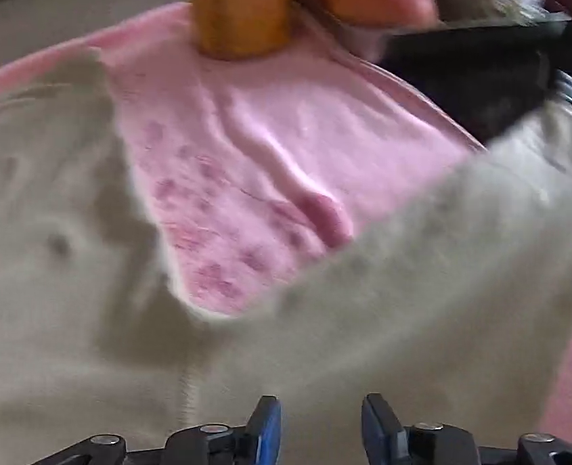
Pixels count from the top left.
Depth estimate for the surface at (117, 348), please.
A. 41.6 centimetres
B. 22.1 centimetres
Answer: B.
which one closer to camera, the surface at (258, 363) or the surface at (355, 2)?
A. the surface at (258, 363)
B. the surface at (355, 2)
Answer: A.
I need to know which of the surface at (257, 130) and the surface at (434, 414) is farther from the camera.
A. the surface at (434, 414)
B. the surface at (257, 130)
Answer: B.
